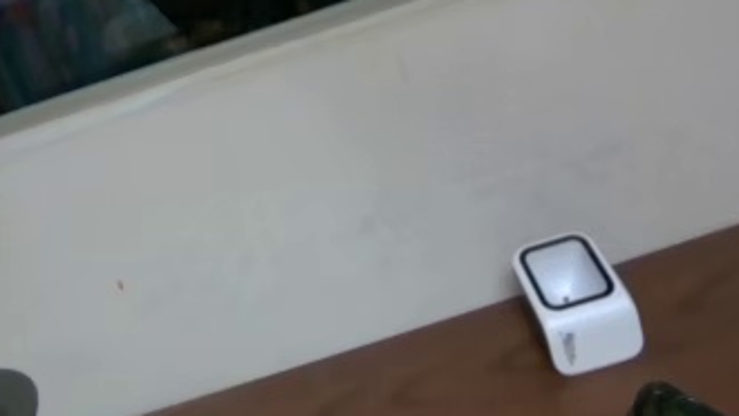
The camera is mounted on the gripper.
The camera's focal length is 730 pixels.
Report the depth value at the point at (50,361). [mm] It's roughly 787 millimetres from the lens.
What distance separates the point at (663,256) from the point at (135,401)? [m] I get 0.622 metres.
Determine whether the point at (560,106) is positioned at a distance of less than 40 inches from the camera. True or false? True.
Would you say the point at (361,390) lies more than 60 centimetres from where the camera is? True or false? True.
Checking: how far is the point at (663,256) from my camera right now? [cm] It's 86.0 centimetres away.
